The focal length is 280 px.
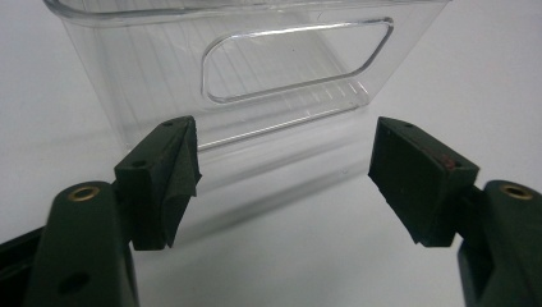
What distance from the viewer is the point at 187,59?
9.0 cm

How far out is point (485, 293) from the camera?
59 millimetres

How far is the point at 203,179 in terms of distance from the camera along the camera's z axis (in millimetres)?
137

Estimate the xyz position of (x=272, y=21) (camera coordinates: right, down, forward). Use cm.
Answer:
(0.0, -4.3, 9.0)

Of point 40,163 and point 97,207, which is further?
point 40,163

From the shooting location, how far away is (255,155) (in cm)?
15.1

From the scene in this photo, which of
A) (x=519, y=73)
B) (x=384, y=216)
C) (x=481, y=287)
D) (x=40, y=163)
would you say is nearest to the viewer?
(x=481, y=287)

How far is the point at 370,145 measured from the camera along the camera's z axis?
17.4cm

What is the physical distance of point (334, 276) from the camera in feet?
0.419

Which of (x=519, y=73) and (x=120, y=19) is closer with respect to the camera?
(x=120, y=19)

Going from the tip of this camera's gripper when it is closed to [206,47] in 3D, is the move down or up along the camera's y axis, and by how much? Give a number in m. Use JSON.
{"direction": "up", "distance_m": 0.028}

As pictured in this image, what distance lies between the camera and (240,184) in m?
0.140

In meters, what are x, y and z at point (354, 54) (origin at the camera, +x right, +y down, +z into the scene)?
(0.065, -0.078, 0.217)

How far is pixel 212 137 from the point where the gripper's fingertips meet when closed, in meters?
0.056

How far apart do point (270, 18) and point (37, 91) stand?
13.0 cm

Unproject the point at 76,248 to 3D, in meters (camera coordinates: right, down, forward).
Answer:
(-0.039, 0.019, 0.055)

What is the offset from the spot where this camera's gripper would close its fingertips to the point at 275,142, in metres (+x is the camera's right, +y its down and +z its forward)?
(-0.002, -0.002, 0.050)

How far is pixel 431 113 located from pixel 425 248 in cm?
10.4

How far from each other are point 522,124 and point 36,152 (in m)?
0.322

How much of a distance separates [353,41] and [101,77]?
0.197 metres

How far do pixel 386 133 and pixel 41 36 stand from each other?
0.192 meters

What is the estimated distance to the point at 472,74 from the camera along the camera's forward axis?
0.242 m

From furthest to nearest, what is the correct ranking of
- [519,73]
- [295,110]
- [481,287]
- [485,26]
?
[485,26]
[519,73]
[295,110]
[481,287]

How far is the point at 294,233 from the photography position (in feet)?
0.439

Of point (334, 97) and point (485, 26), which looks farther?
point (485, 26)

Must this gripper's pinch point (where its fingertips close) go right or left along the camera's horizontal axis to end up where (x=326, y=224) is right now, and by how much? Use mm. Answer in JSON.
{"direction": "right", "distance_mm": 23}

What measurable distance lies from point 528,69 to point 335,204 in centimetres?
27.2
